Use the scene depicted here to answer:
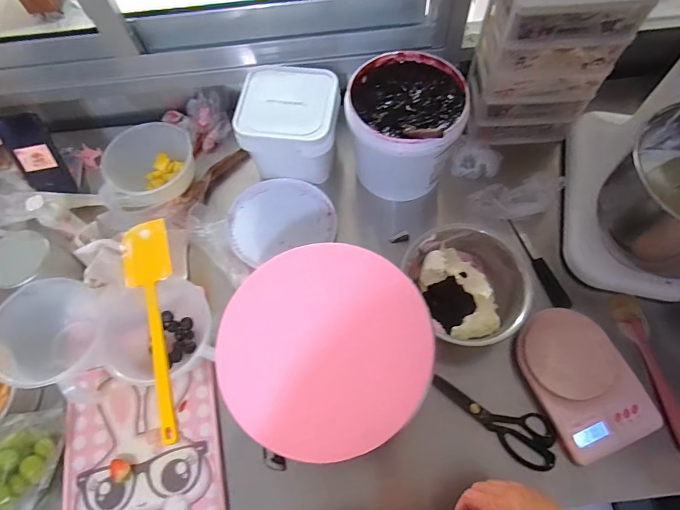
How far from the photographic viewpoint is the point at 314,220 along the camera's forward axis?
0.768 metres

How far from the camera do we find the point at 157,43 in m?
0.781

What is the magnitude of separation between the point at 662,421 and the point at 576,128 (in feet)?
1.754

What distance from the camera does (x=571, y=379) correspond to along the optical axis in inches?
23.52

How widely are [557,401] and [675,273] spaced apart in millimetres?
252

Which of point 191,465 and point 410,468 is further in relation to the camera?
point 410,468

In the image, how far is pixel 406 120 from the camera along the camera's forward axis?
67.7 centimetres

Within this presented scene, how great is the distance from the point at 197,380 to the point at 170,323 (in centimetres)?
10.1

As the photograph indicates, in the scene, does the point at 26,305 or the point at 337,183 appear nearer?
the point at 26,305

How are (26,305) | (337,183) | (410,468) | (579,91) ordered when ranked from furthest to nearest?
(337,183) > (410,468) > (579,91) > (26,305)

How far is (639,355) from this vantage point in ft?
2.075

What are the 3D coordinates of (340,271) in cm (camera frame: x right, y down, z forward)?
(0.2, 2.5, 59.5)

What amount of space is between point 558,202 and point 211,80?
2.483 ft

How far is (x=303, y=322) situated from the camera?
57.7 centimetres

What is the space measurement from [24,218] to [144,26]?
42.4 centimetres

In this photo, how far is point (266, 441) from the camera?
510mm

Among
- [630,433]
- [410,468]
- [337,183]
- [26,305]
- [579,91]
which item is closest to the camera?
[630,433]

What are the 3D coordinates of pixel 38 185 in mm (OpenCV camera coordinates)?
(-570, -132, 796)

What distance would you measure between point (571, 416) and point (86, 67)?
1155 mm

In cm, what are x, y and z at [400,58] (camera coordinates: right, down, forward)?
(10.7, -34.1, 70.6)

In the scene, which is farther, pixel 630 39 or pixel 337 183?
pixel 337 183

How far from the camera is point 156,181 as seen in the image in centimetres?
81.1

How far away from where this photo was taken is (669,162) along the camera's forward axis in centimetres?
64.1
